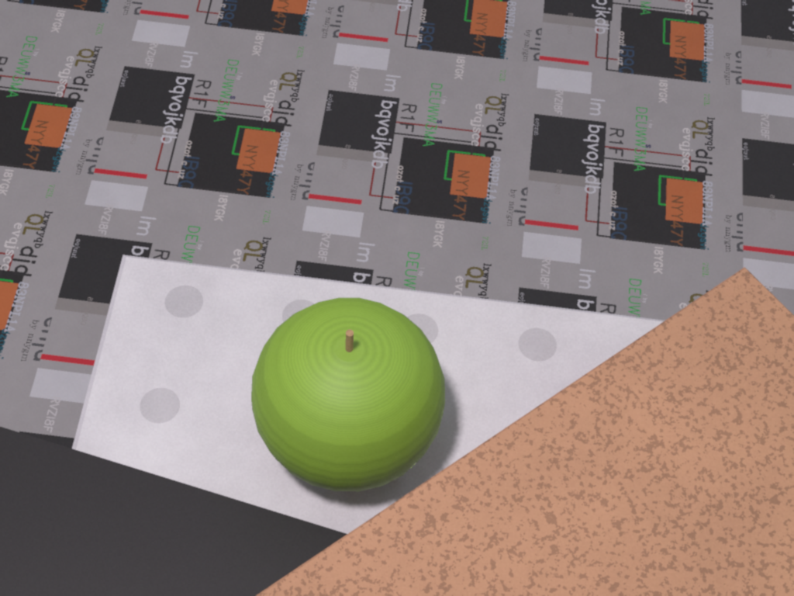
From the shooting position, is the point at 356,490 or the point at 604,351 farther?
the point at 604,351

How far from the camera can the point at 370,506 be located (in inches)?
20.16

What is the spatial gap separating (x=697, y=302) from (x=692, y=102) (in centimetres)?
97.5

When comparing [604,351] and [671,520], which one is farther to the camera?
[604,351]

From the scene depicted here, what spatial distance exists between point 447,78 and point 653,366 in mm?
984

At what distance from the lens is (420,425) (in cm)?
48.1

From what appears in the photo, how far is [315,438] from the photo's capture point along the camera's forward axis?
47.2 cm

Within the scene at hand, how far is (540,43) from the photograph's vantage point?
4.725 ft

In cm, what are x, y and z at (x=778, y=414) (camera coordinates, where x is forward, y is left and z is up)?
(44.9, -11.6, -3.5)

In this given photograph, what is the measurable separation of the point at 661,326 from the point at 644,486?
5.6 cm

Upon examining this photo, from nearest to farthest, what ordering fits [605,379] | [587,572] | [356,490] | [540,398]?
[587,572]
[605,379]
[356,490]
[540,398]

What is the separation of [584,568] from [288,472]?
135 mm

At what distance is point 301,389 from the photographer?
1.549ft

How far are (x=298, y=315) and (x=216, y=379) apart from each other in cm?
6.0

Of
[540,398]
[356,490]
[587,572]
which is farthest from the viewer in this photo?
[540,398]

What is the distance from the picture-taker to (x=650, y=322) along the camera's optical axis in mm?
557

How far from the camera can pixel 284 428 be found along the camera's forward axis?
477 millimetres

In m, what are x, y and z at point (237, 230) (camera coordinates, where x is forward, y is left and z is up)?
(1.309, 0.142, 0.060)

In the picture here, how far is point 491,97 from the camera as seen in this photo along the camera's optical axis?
4.598 feet

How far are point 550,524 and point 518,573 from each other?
0.059 feet

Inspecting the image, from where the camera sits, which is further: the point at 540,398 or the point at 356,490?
the point at 540,398

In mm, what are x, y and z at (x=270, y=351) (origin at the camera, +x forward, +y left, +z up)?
(486, 42, -18)

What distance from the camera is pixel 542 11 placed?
1463 mm
